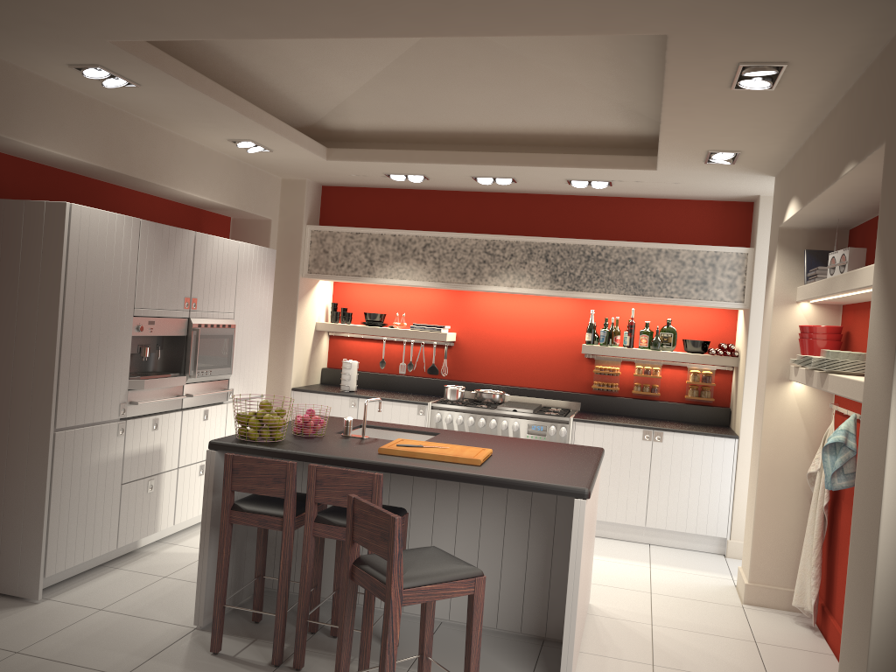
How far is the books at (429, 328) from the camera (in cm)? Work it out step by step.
Edges: (410, 326), (450, 330)
Real size ≈ 39.8 cm
Size in pixels = √((450 − 410)² + (330 − 326)²) = 40 px
Focal length ≈ 780 px
Distance from the camera = focal length × real size / size in pixels = 780 × 39.8 / 40 = 776.1 cm
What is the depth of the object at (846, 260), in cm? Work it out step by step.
Edges: (827, 266), (866, 255)
Real size ≈ 22.8 cm
Size in pixels = √((866 − 827)² + (266 − 255)²) = 41 px
Distance from the camera = focal length × real size / size in pixels = 780 × 22.8 / 41 = 433.8 cm
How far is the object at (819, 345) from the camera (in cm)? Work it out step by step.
Edges: (799, 346), (839, 348)
Real size ≈ 26.0 cm
Size in pixels = √((839 − 799)² + (348 − 346)²) = 40 px
Distance from the camera = focal length × real size / size in pixels = 780 × 26.0 / 40 = 507.0 cm
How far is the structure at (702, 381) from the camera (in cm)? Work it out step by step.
Edges: (701, 366), (702, 401)
Real size ≈ 33.0 cm
Size in pixels = √((702 − 701)² + (401 − 366)²) = 35 px
Distance from the camera = focal length × real size / size in pixels = 780 × 33.0 / 35 = 735.4 cm
